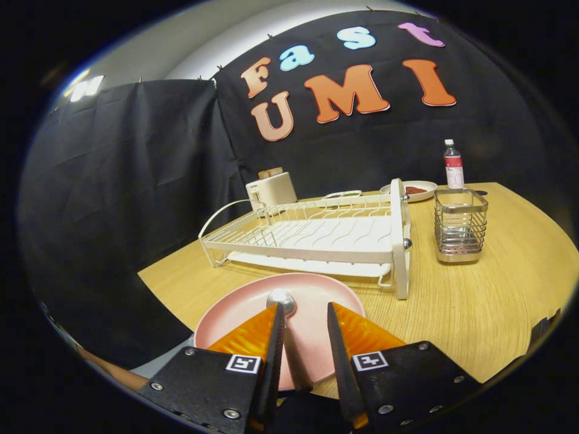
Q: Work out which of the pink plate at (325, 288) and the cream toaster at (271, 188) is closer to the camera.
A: It looks like the pink plate is nearer.
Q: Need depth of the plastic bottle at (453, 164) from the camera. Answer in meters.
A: It's roughly 0.413 meters from the lens.
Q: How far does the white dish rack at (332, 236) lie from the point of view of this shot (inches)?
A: The depth is 15.3 inches.
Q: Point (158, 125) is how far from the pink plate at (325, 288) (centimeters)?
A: They're about 123.8 centimeters apart.
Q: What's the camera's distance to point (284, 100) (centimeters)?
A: Roughly 84.5 centimeters.
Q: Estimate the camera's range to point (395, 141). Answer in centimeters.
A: It's 64.0 centimeters away.
